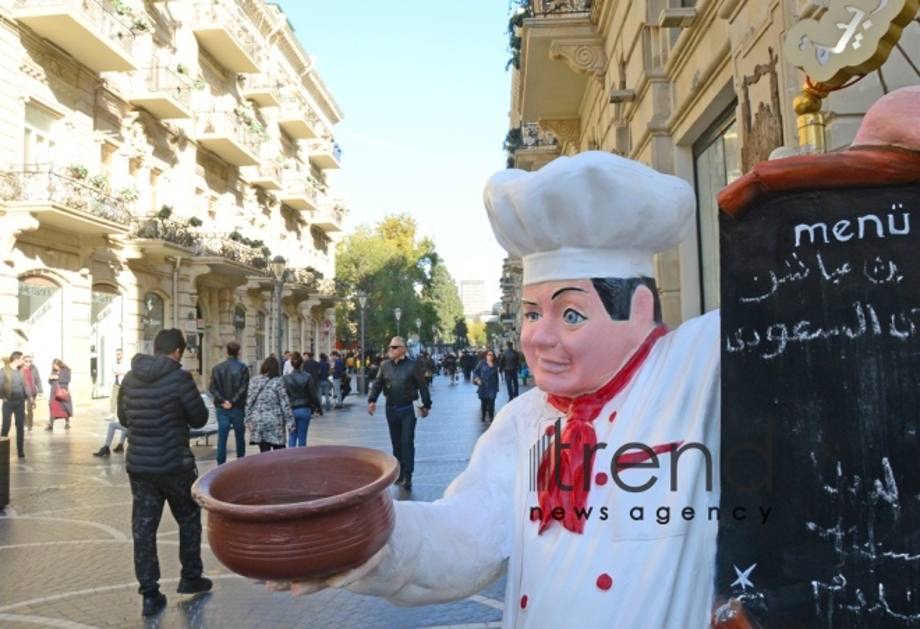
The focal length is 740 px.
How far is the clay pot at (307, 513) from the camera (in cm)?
121.7
